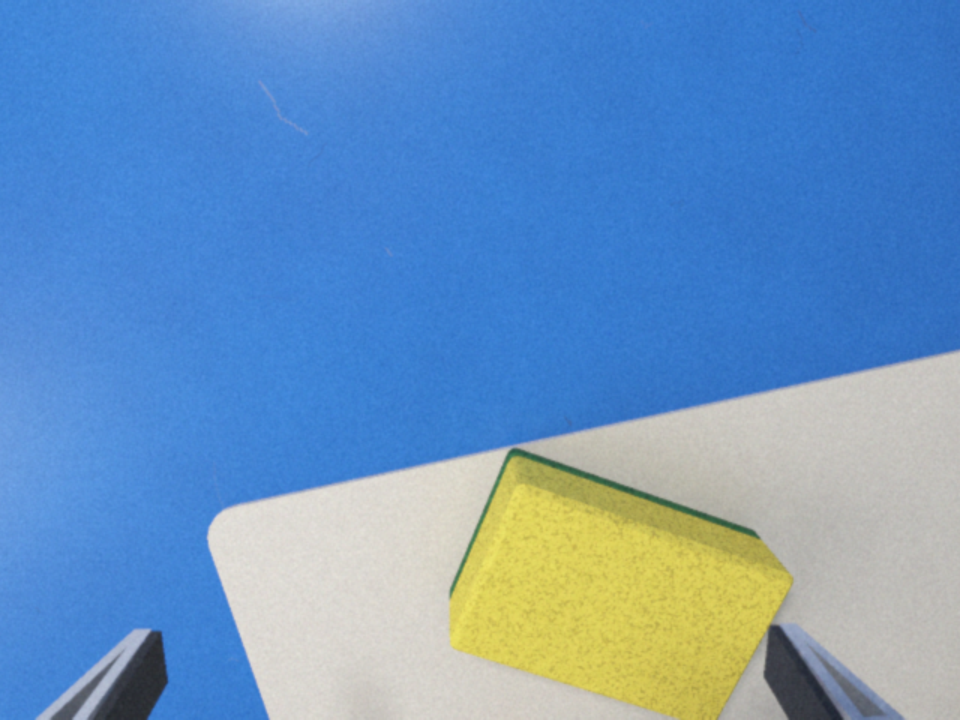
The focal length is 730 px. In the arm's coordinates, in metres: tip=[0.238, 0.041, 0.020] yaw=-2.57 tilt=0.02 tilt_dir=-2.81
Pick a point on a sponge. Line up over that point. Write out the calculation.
Sponge: pixel (614, 590)
Spot straight below the gripper: (456, 428)
Error right in the image: about 0.047 m
Error up in the image: about -0.041 m
Image right, in the arm's axes = (cos(yaw), sin(yaw)) = (cos(-2.57), sin(-2.57)) = (-0.841, -0.541)
Image up, in the arm's axes = (-sin(yaw), cos(yaw)) = (0.541, -0.841)
Move = error right * image right + error up * image up = 0.047 * (-0.841, -0.541) + (-0.041) * (0.541, -0.841) = (-0.062, 0.009) m
New position = tip + move = (0.238, 0.041) + (-0.062, 0.009) = (0.176, 0.050) m
Distance to move = sqrt((-0.062)^2 + 0.009^2) = 0.063 m
Lined up before moving (within 0.02 m)? 0.063 >= 0.02, so no
